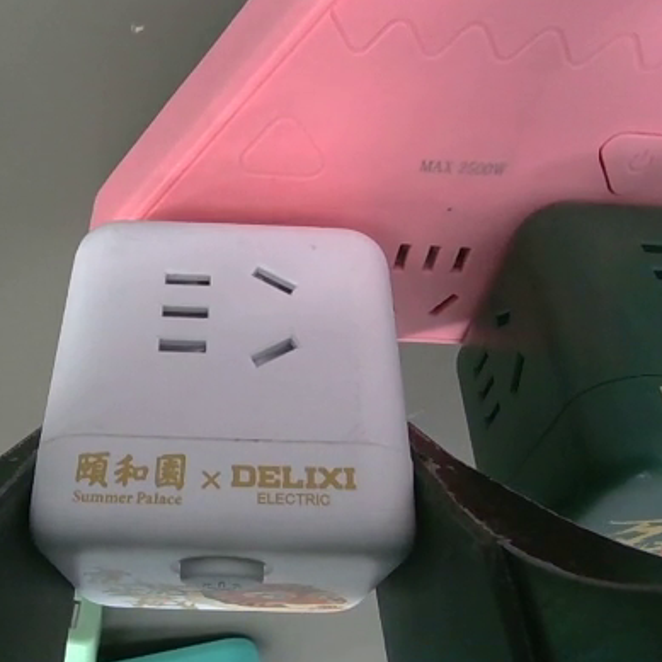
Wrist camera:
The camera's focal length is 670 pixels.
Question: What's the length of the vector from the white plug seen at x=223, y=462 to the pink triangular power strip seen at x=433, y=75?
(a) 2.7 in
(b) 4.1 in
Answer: (a) 2.7 in

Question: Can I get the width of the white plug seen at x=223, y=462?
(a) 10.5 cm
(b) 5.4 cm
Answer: (b) 5.4 cm

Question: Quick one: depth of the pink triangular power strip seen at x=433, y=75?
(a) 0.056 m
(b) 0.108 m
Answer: (b) 0.108 m

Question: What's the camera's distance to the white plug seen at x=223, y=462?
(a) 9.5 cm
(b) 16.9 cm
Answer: (a) 9.5 cm

